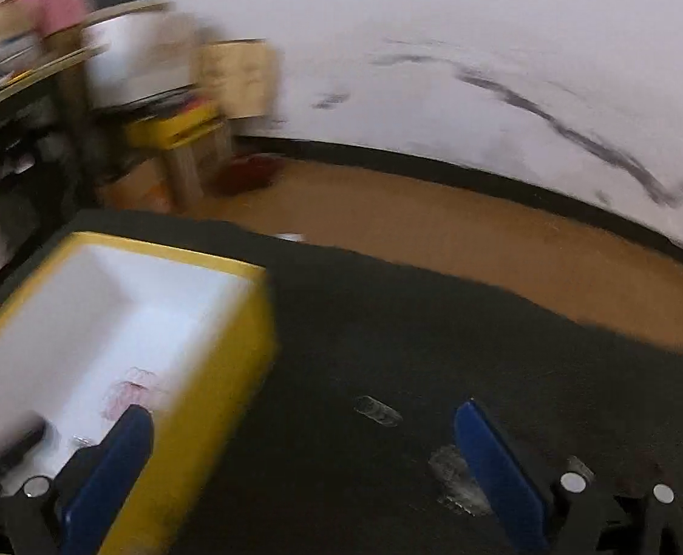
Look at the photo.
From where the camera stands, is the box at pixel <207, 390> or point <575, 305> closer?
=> the box at pixel <207, 390>
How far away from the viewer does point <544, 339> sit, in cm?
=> 38.5 cm
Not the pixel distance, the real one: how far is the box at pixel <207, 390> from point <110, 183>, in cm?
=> 111.4 cm
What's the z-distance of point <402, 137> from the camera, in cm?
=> 149.2 cm
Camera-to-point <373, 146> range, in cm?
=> 156.2 cm
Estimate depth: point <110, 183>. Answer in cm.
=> 105.2 cm
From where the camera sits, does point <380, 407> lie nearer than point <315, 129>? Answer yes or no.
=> yes
